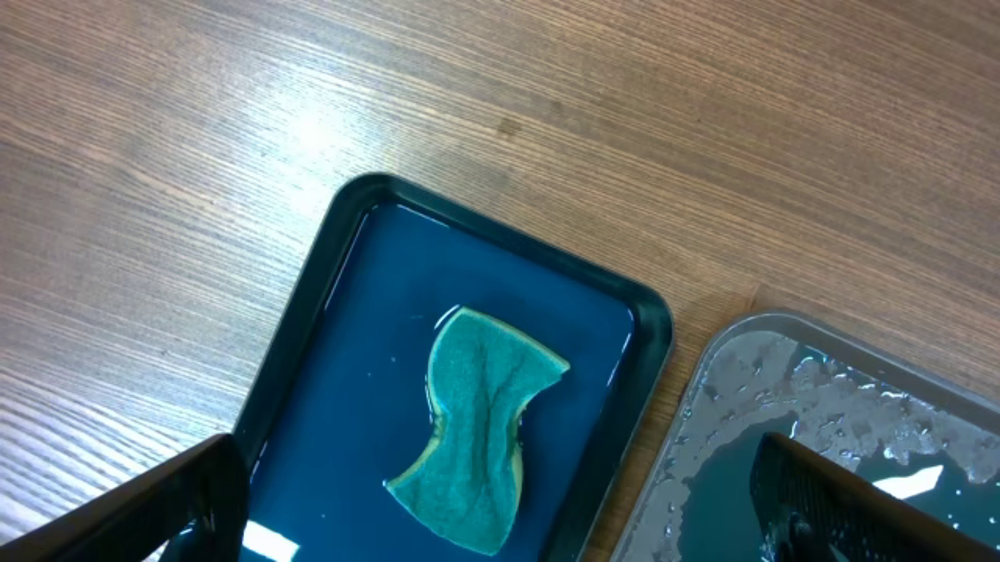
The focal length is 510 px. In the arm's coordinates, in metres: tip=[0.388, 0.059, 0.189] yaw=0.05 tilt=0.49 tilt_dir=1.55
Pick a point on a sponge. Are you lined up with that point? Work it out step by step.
Sponge: pixel (494, 367)
Where the gripper would land: (486, 358)
Gap right in the picture ≈ 0.004 m
Gap up in the picture ≈ -0.005 m
Picture right, in the arm's axes = (cos(yaw), sin(yaw)) = (cos(0.05), sin(0.05)) = (0.999, 0.050)
Picture up, in the arm's axes = (-sin(yaw), cos(yaw)) = (-0.050, 0.999)
Move = gap right × picture right + gap up × picture up = 0.004 × (0.999, 0.050) + (-0.005) × (-0.050, 0.999) = (0.004, -0.005) m
New position = tip + move = (0.388, 0.059) + (0.004, -0.005) = (0.392, 0.054) m
Distance to move = √(0.004² + (-0.005)²) = 0.006 m
Lined up (within 0.02 m)? 0.006 < 0.02, so yes
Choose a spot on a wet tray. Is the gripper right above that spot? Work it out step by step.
Wet tray: pixel (789, 380)
Where the gripper would land: (486, 358)
Gap right in the picture ≈ 0.181 m
Gap up in the picture ≈ -0.018 m
Picture right, in the arm's axes = (cos(yaw), sin(yaw)) = (cos(0.05), sin(0.05)) = (0.999, 0.050)
Picture up, in the arm's axes = (-sin(yaw), cos(yaw)) = (-0.050, 0.999)
Move = gap right × picture right + gap up × picture up = 0.181 × (0.999, 0.050) + (-0.018) × (-0.050, 0.999) = (0.182, -0.009) m
New position = tip + move = (0.388, 0.059) + (0.182, -0.009) = (0.570, 0.050) m
Distance to move = √(0.182² + (-0.009)²) = 0.182 m
Lined up (within 0.02 m)? 0.182 ≥ 0.02, so no
